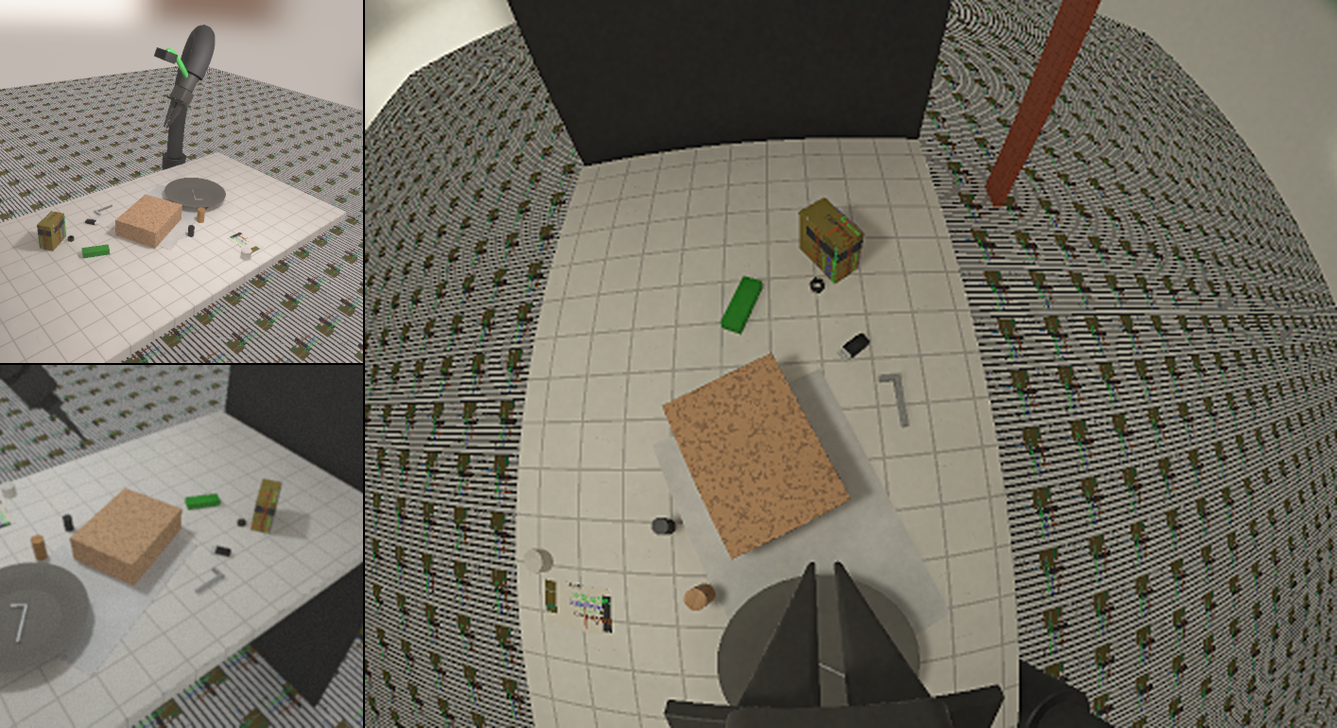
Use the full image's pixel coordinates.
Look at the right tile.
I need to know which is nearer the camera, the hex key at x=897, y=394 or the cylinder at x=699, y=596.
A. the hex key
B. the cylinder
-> B.
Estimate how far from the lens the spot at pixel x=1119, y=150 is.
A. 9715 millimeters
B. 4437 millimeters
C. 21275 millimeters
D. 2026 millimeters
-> D.
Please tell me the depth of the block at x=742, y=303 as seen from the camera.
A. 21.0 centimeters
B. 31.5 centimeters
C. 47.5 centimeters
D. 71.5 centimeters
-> C.
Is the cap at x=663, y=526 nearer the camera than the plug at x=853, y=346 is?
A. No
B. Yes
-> B.
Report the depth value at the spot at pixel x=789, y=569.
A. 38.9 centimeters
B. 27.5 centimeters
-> A.
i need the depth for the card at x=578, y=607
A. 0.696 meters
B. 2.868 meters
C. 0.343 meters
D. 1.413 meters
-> C.
